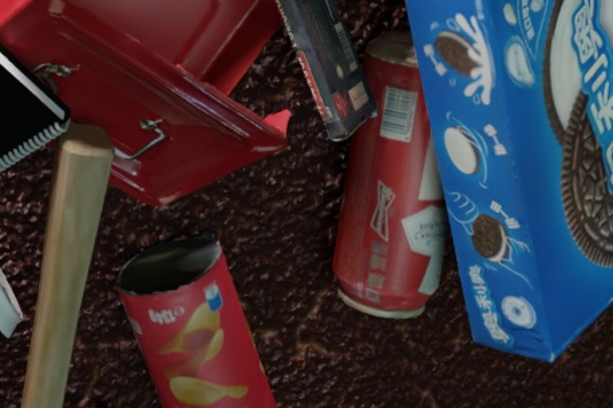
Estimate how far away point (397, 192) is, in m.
0.722
